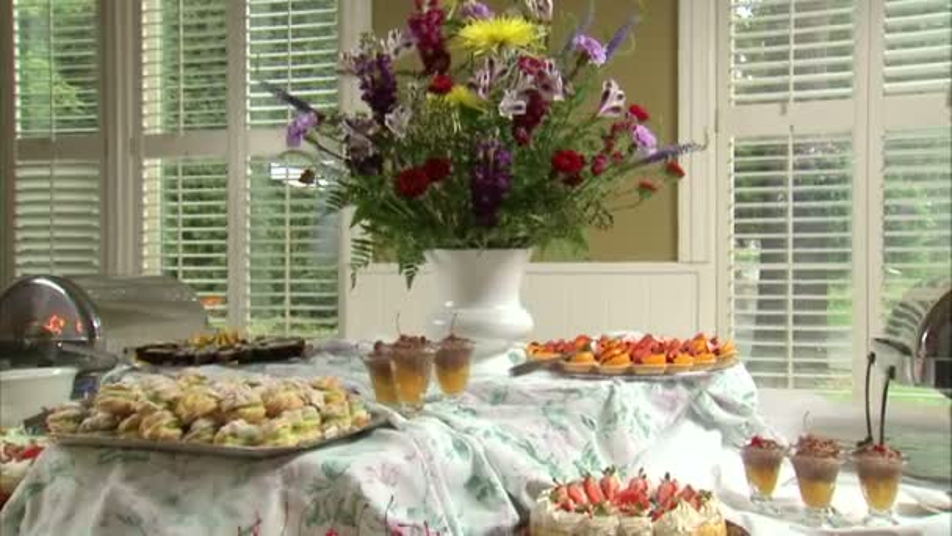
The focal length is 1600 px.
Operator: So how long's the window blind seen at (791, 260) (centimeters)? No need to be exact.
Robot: 71
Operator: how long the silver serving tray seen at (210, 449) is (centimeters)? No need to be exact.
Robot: 47
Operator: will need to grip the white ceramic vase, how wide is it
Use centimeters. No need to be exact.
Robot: 20
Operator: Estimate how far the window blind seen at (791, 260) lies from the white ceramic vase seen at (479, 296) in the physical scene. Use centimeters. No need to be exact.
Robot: 195
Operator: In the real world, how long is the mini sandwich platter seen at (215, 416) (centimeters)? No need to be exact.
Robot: 47
